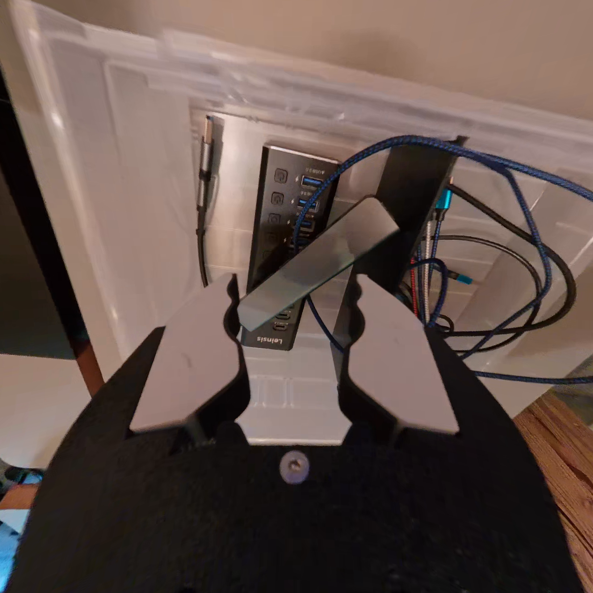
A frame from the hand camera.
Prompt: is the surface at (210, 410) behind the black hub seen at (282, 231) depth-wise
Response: no

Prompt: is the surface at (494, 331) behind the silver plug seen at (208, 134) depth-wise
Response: yes

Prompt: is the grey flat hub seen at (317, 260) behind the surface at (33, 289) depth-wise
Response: no

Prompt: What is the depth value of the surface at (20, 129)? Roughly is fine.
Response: 16 centimeters

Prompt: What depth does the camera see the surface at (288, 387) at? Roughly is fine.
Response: 22 centimeters

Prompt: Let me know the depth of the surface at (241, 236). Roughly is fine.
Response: 20 centimeters

